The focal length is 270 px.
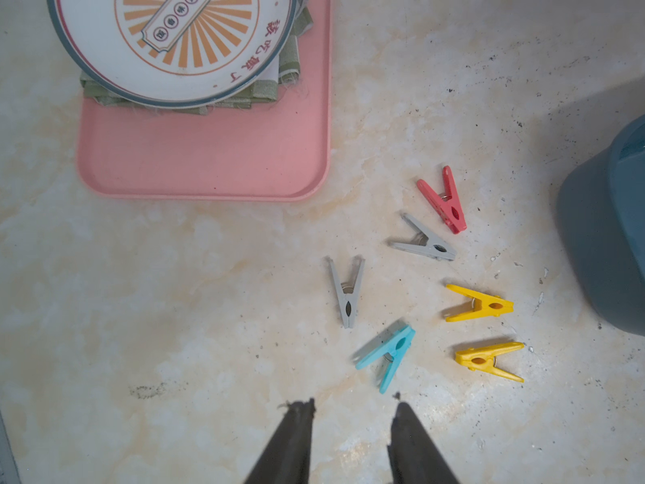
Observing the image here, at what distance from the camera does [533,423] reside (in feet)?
0.679

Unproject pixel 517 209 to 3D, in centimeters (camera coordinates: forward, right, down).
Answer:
(23.1, 17.4, -2.7)

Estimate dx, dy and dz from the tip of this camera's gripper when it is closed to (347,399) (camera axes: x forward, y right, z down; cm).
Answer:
(12.8, 1.5, 6.8)

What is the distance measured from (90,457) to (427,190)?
1.151 feet

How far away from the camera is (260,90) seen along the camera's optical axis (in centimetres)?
24.7

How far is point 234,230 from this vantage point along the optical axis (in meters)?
0.246

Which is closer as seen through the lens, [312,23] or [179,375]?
[179,375]

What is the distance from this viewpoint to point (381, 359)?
22.2 centimetres

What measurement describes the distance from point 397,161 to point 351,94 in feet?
0.240

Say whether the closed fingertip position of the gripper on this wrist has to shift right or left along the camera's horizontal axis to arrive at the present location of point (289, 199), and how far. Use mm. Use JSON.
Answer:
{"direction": "left", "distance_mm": 34}

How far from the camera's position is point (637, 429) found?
0.200 metres

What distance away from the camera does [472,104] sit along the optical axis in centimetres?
24.6

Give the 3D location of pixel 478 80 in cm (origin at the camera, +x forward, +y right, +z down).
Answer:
(24.9, 14.6, -14.1)

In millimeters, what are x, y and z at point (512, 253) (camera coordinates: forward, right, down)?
(226, 168, 9)

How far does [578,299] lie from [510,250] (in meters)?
0.069

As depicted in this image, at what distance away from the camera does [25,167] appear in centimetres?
26.7

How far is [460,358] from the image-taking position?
0.691ft

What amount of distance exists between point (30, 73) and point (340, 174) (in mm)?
301

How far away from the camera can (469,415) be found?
211mm

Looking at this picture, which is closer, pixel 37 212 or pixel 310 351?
pixel 310 351

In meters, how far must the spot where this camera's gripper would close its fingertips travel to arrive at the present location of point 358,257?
0.151

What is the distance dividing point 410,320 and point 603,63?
0.290 m

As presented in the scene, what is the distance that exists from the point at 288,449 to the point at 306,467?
2.5cm

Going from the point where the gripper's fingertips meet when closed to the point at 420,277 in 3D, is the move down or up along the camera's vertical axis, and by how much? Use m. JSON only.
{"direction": "up", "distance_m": 0.025}

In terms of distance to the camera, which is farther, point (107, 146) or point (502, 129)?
point (107, 146)
